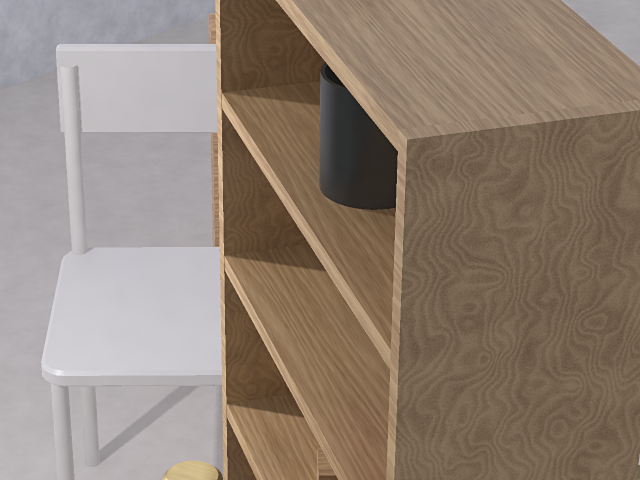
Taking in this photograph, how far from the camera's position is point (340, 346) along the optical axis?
141.0 centimetres

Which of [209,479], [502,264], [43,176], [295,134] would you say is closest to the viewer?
[502,264]

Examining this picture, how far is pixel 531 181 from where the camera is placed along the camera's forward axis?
3.523ft

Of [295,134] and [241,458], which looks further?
[241,458]

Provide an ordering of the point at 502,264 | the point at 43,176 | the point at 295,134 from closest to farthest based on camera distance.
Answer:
the point at 502,264 → the point at 295,134 → the point at 43,176

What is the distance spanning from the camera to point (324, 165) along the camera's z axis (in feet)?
4.25

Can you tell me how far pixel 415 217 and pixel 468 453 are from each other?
7.20 inches

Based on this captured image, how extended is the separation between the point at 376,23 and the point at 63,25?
396.0 centimetres

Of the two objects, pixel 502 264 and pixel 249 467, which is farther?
pixel 249 467

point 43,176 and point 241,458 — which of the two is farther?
point 43,176

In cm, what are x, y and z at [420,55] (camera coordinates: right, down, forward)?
(6.4, -11.7, 114.5)

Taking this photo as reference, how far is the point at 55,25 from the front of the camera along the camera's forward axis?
16.505 ft

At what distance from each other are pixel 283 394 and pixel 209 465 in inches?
3.80

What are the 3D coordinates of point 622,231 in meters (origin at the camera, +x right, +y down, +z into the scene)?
(0.187, -0.005, 1.112)

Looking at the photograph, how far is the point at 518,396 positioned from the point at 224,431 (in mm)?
535

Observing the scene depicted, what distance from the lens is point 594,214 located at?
1.10 m

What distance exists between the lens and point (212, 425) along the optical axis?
11.623 feet

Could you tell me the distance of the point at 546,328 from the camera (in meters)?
1.13

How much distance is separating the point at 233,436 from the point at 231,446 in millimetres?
11

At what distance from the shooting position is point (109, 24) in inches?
203.95

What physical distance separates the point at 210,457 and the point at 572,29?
7.737 ft

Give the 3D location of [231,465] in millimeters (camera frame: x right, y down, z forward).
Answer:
(-81, 206, 1642)

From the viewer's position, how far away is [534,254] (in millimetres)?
1099
